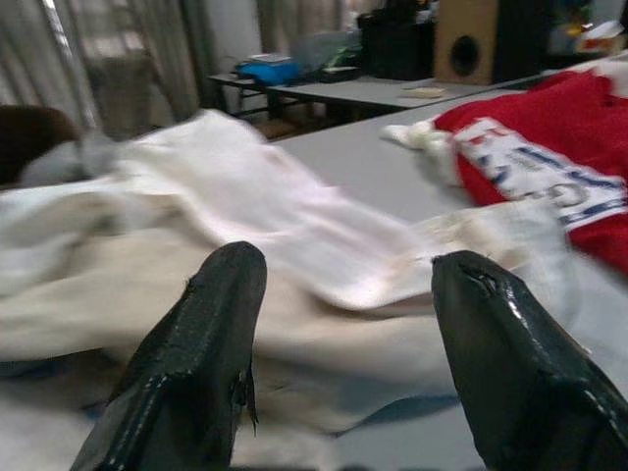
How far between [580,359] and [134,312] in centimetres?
15.4

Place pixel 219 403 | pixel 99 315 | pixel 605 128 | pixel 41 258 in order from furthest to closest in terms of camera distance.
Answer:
pixel 605 128, pixel 41 258, pixel 99 315, pixel 219 403

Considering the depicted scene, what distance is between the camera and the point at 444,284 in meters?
0.094

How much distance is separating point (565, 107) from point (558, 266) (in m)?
0.283

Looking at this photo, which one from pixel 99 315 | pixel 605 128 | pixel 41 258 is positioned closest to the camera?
pixel 99 315

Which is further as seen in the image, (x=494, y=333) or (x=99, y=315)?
(x=99, y=315)

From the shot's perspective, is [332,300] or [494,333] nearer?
[494,333]

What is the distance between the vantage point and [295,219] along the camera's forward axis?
0.248 metres

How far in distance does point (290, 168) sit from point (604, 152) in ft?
1.111

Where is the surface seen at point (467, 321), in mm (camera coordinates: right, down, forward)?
(30, 16, 81)

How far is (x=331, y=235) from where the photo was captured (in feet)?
0.785

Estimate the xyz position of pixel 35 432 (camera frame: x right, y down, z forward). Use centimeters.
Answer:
(-14.0, 9.5, 20.0)

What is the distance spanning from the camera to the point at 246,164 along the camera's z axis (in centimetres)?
28.5

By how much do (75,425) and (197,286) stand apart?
185 millimetres

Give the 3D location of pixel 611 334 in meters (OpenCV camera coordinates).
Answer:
(0.210, 0.067, 0.286)

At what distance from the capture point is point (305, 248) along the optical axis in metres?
0.229

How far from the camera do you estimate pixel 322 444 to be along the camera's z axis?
0.715 ft

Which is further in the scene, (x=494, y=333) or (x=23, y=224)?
(x=23, y=224)

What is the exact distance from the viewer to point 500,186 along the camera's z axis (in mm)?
458

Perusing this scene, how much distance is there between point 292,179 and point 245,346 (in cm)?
22.4

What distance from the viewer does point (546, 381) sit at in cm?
5.9

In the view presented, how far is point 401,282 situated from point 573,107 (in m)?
0.391

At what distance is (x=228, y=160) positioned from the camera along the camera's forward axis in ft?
0.946
